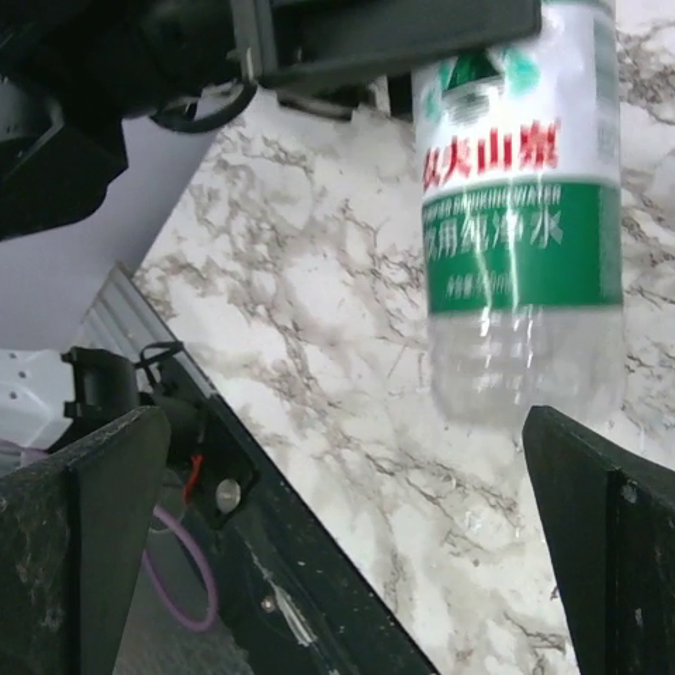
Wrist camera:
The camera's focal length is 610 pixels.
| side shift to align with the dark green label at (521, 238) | 50 mm to the right. |
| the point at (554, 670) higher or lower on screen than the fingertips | Lower. |
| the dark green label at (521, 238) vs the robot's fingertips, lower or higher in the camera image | Higher. |
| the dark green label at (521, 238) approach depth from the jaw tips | 52 mm. |
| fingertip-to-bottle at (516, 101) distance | 103 mm. |
